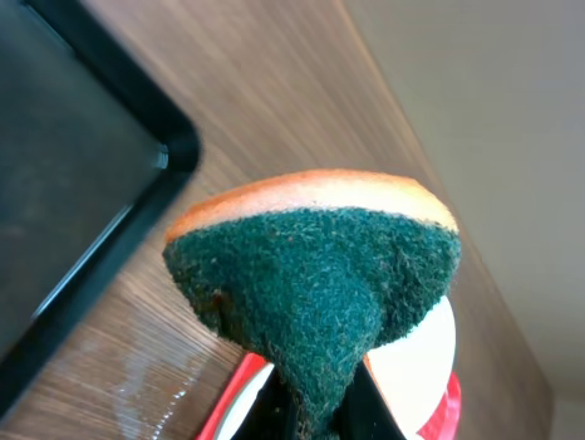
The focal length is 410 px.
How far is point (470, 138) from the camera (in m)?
0.522
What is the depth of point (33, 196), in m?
0.235
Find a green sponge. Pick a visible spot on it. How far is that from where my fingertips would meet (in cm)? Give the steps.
Where the fingertips would meet: pixel (318, 372), depth ≈ 9.5 cm
Green sponge: pixel (311, 283), depth ≈ 7.4 cm
Ahead = object depth - fingertip depth = 7.4 - 9.5 = -2.1 cm
Right of the fingertips ≈ -0.1 cm
Down from the fingertips ≈ -2.4 cm
Distance = √(ahead² + right² + down²) = √((-2.1)² + (-0.1)² + (-2.4)²) = 3.2 cm
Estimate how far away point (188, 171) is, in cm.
27.3
